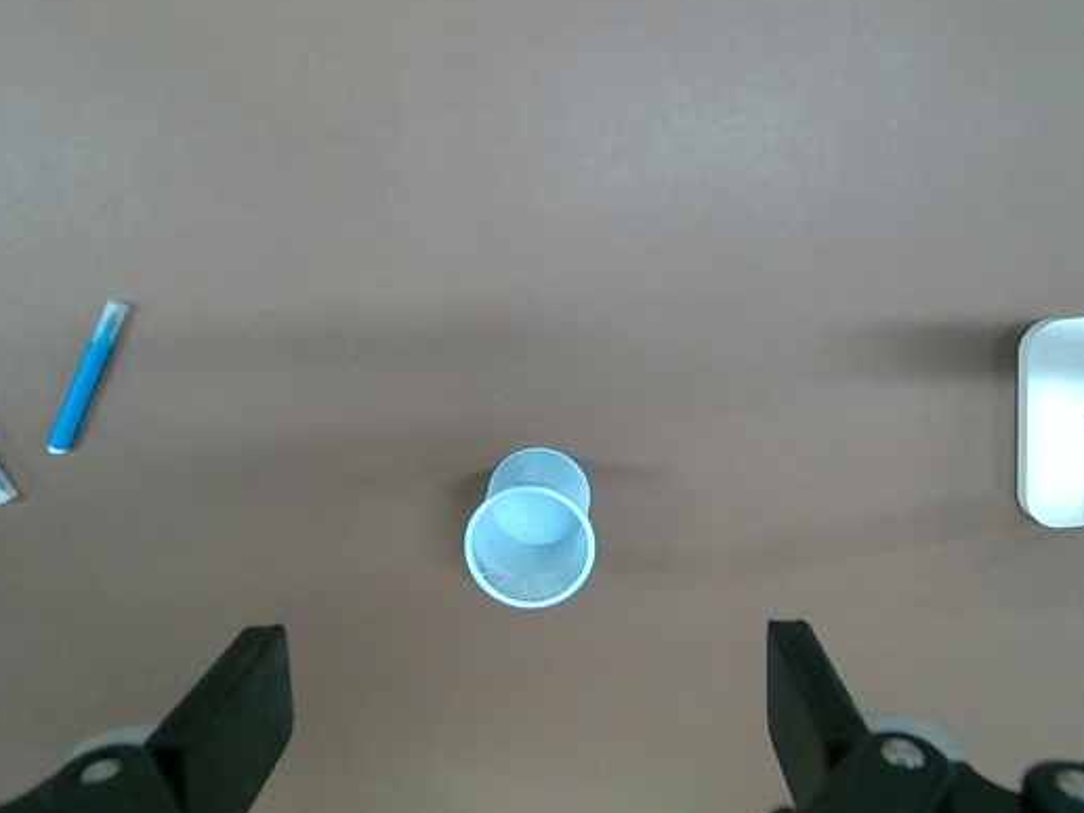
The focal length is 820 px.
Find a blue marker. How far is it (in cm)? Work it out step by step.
Position in the image: (91, 379)
Edges: (56, 452), (120, 301)
Apparent size = √((120 - 56)² + (452 - 301)²) = 164 px
Real size ≈ 13.1 cm
Depth = focal length × real size / apparent size = 820 × 13.1 / 164 = 65.5 cm
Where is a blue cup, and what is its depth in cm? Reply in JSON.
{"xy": [530, 545], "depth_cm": 64.9}
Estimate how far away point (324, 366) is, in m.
0.635
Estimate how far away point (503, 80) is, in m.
0.602
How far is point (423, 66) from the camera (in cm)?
60.0
